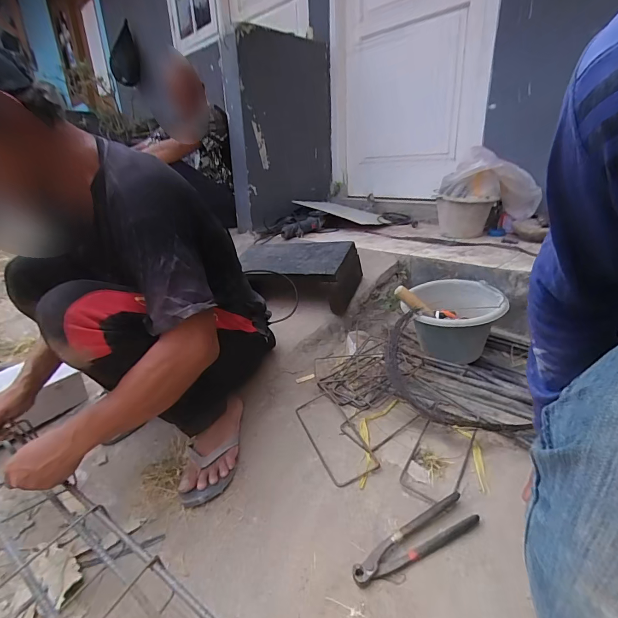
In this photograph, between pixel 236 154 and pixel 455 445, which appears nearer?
pixel 455 445

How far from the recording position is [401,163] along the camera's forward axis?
1.744 meters

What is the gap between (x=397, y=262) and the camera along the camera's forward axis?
125.3 cm

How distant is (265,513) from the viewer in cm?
65.8

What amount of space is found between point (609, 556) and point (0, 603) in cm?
79.5

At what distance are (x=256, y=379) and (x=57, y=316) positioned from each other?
50.2 cm

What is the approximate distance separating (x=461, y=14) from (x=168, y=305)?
5.272ft

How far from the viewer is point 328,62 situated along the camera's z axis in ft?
6.415

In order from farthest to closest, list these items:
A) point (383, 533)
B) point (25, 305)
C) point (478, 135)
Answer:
point (478, 135) > point (25, 305) > point (383, 533)

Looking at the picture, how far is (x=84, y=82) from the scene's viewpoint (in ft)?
6.970

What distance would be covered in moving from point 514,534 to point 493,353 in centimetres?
52.7

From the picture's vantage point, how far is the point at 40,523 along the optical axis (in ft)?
2.229

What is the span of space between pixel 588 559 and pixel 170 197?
2.169 ft

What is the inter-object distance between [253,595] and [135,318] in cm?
45.2

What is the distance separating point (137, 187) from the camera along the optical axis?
55.9 cm

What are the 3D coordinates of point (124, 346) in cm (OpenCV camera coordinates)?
(-28.5, 5.8, 56.9)

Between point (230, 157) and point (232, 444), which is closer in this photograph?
point (232, 444)

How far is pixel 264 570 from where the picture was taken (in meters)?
0.574

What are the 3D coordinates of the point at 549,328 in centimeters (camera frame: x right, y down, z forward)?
(28.6, 2.3, 43.9)

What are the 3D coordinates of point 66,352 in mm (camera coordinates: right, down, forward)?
(-354, 64, 538)

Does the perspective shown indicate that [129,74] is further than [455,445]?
Yes

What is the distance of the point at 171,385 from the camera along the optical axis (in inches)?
23.71

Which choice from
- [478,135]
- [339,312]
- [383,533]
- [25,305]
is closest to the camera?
[383,533]
